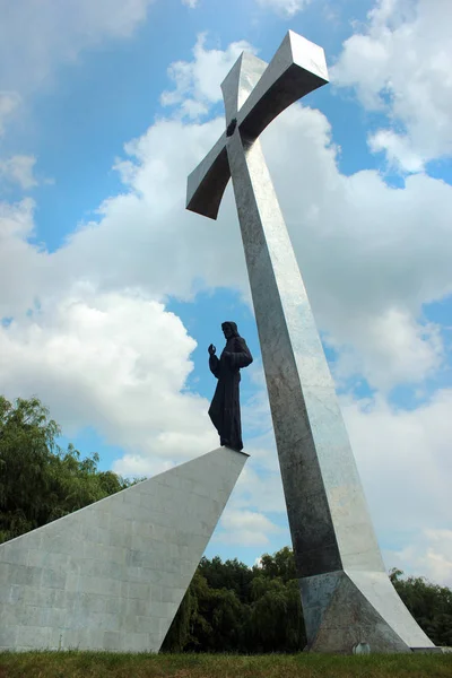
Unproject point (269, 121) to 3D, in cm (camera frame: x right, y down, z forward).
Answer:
(96, -478, 1241)

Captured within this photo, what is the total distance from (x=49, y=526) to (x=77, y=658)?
1903mm

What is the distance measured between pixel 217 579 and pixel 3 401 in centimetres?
2202

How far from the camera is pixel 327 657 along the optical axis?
6355 mm

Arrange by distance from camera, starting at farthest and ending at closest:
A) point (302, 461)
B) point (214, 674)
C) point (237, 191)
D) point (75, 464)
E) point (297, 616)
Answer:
point (297, 616) > point (75, 464) > point (237, 191) > point (302, 461) > point (214, 674)

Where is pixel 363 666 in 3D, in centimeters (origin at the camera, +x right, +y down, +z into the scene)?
(131, 313, 539)

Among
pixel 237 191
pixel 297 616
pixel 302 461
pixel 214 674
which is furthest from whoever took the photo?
pixel 297 616

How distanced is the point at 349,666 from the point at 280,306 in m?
5.68

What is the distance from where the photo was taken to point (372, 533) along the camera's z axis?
26.6 feet

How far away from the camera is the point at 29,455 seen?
1595cm

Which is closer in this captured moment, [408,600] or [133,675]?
[133,675]

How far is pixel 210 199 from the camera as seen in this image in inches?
584

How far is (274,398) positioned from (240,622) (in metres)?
22.8

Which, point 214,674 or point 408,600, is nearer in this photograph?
point 214,674

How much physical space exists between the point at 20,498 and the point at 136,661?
10.9 m

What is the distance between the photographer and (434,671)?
505cm

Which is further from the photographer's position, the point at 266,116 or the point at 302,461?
the point at 266,116

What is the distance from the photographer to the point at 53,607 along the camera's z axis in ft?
23.5

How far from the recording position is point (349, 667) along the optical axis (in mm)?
5395

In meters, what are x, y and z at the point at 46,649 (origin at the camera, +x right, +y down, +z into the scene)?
(-2.18, 3.77, 6.86)

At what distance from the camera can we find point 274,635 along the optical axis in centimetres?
2602

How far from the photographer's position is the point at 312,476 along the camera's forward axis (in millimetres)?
8438

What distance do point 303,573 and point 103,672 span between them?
3609mm
